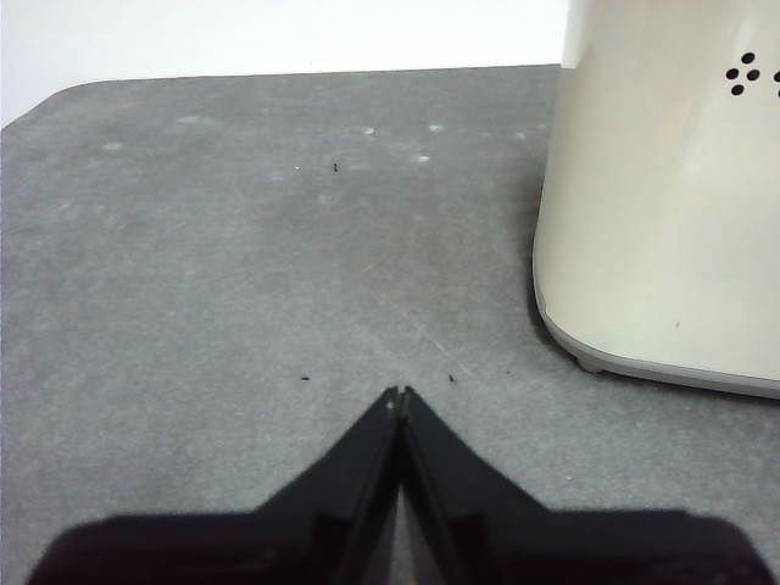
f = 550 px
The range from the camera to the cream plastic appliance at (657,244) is 8 inches.
